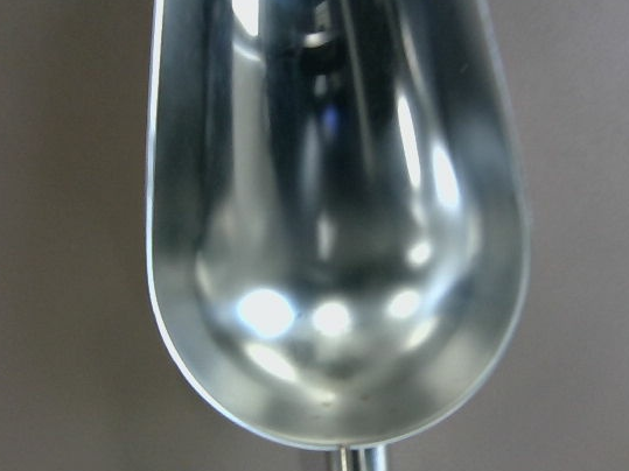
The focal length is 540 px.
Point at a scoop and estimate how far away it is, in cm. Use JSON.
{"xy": [336, 224], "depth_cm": 15.3}
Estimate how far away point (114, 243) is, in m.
0.169
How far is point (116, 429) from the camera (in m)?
0.190
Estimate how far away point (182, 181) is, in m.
0.145
